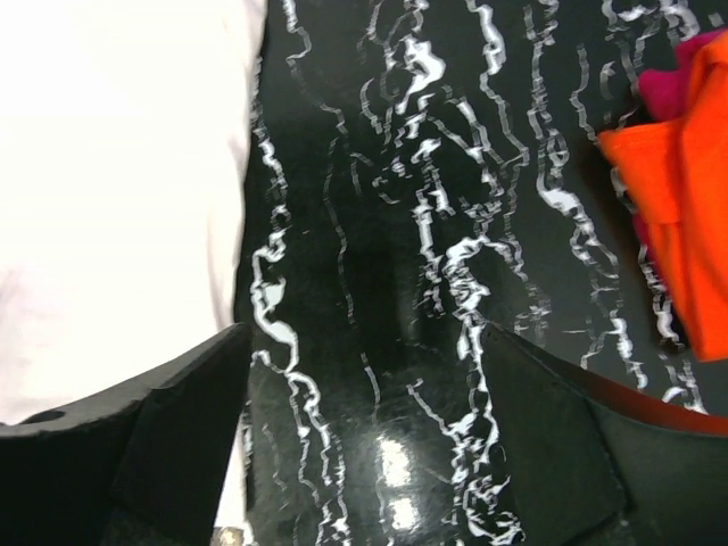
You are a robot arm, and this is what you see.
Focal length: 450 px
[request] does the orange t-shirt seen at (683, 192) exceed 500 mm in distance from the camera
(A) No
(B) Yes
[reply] A
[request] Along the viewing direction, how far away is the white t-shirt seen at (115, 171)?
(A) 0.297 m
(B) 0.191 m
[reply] A
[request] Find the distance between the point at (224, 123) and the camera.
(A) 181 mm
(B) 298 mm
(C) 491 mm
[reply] B
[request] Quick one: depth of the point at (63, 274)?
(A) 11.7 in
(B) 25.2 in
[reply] A
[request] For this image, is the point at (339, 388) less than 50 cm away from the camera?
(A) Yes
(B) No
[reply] A
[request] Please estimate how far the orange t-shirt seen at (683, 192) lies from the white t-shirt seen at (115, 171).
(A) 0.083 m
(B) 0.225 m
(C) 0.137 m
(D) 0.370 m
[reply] D
